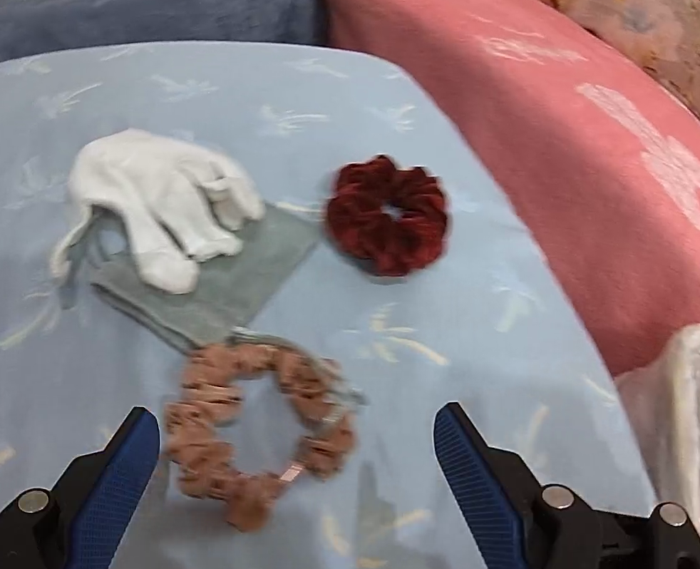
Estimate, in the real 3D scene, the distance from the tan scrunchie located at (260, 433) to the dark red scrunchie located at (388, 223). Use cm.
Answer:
11.7cm
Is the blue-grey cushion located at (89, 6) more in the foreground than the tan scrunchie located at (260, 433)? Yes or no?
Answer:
No
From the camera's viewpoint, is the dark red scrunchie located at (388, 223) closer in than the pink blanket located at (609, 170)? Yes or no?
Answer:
Yes
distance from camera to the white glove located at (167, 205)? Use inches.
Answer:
7.2in
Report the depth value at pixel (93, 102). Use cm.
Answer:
24.9cm
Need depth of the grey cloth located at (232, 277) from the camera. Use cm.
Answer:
19.9cm
